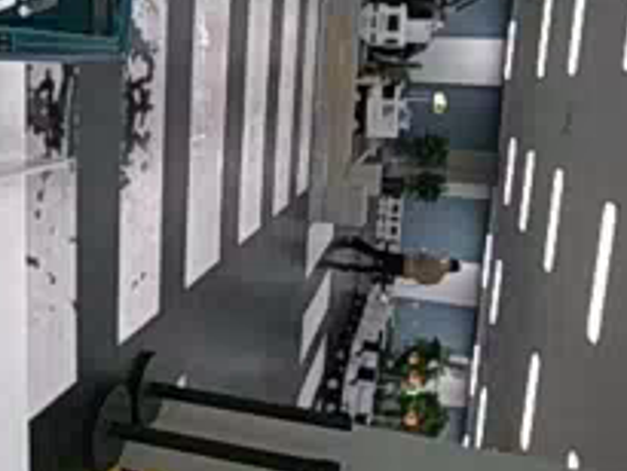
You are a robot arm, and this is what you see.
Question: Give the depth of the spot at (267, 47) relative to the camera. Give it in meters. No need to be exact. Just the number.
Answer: 4.33

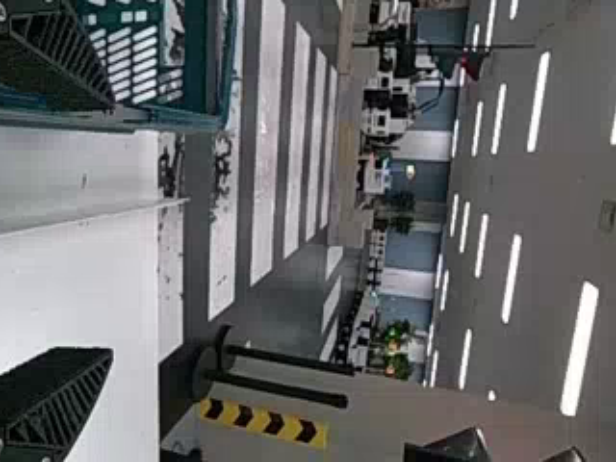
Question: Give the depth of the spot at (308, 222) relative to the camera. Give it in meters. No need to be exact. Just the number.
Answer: 5.14

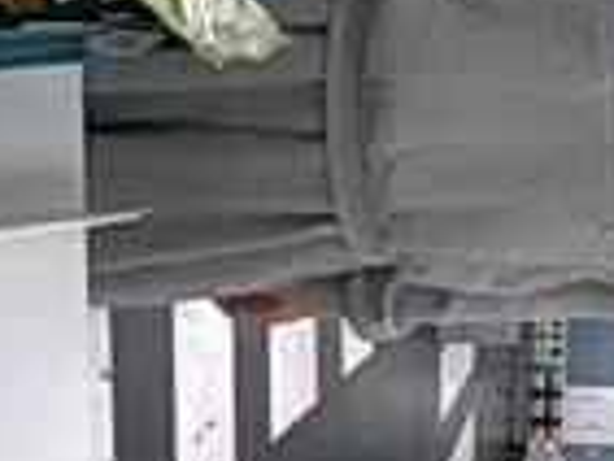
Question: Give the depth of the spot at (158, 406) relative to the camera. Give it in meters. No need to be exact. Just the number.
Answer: 2.50

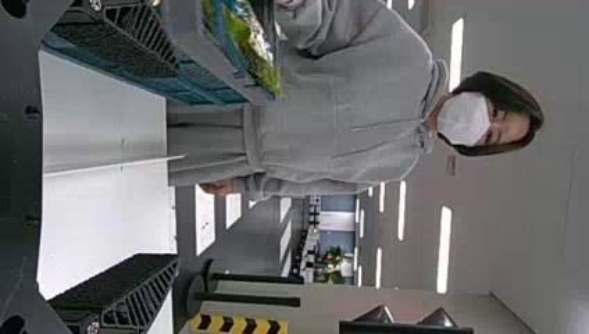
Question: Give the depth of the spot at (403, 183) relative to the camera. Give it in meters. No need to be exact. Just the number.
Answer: 6.31

